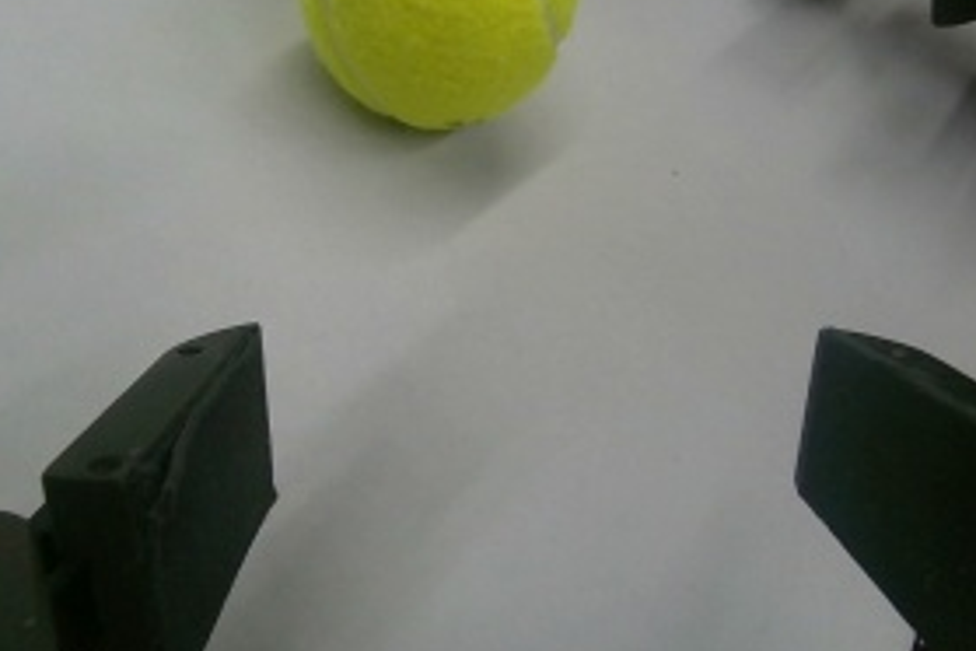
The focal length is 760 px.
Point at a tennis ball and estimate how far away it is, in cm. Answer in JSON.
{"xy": [435, 19], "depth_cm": 15.7}
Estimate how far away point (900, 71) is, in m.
0.321
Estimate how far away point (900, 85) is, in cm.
31.5
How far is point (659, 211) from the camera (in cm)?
22.2
